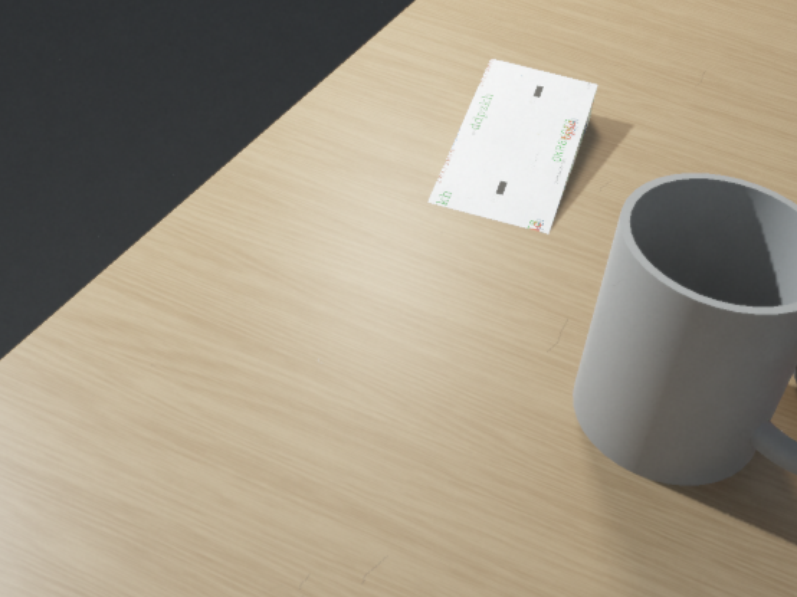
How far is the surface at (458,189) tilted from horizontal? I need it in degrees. 10
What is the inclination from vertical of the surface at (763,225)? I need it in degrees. 0
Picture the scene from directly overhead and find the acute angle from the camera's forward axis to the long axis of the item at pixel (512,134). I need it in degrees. 15
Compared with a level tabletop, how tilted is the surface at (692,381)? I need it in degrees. 90
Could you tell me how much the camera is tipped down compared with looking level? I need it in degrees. 42
